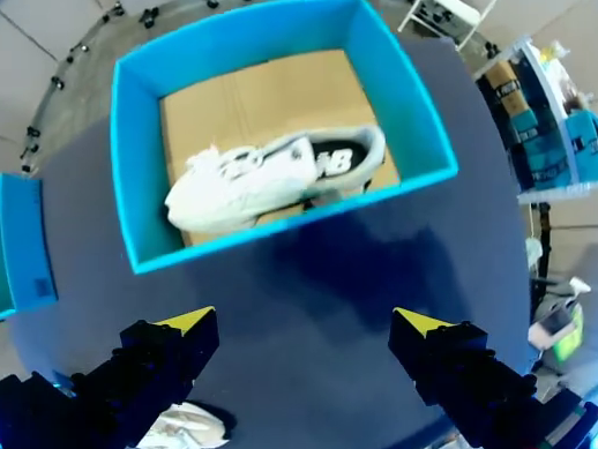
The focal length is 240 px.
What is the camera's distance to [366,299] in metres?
0.36

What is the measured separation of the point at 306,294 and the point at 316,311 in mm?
31

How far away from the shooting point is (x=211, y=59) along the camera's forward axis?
30.4 centimetres

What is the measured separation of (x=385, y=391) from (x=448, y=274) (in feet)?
0.82

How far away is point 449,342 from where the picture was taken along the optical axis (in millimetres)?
61

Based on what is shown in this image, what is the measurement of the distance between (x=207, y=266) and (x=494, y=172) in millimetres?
577

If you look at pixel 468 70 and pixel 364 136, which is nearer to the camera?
pixel 364 136

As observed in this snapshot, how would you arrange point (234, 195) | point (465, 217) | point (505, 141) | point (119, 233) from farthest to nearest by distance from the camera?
1. point (505, 141)
2. point (465, 217)
3. point (119, 233)
4. point (234, 195)

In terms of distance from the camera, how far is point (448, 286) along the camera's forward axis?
1.200 ft

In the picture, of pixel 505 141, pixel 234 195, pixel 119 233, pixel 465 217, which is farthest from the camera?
pixel 505 141

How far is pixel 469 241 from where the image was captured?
370 mm

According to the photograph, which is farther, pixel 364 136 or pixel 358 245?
pixel 358 245

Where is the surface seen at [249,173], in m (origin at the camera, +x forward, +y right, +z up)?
(0.266, -0.055, 0.057)

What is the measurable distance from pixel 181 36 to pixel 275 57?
0.572ft

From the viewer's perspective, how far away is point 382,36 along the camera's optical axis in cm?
24.3

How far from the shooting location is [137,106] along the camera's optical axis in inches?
10.61

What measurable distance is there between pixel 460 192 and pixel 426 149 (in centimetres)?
17.4

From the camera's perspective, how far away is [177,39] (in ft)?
0.76

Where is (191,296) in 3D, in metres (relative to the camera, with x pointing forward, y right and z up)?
(0.346, -0.171, -0.113)

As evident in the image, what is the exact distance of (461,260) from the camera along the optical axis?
368 millimetres

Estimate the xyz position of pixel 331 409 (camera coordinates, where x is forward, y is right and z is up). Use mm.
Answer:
(350, 58, -340)

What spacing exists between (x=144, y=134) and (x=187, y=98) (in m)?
0.11
